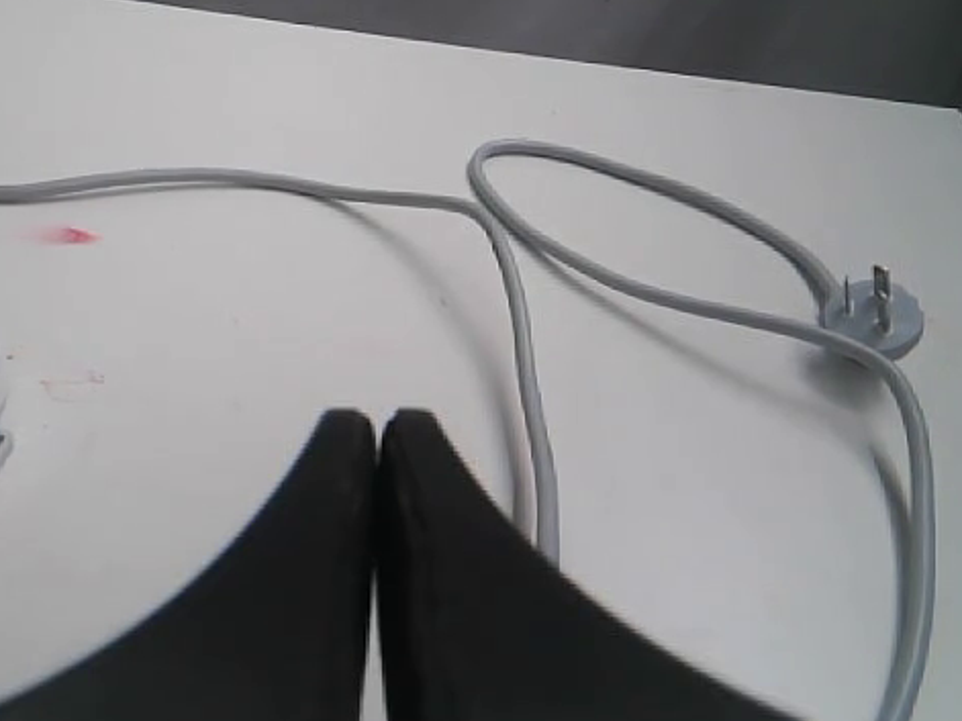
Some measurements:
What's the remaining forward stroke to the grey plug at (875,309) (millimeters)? 287 mm from the fingertips.
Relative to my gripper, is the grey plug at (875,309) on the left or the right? Right.
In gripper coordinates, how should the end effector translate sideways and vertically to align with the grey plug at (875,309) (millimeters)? It's 217 mm right and 98 mm down.
